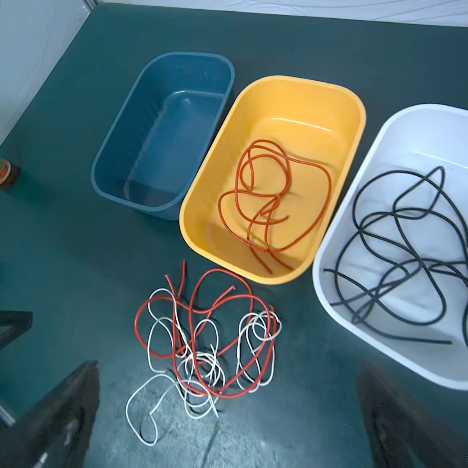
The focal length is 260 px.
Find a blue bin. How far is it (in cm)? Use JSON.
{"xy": [157, 142], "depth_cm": 45.6}
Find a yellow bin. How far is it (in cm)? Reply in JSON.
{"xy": [307, 114], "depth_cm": 38.7}
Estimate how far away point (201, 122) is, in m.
0.447
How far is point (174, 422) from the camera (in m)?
0.304
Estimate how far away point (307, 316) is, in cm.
30.9
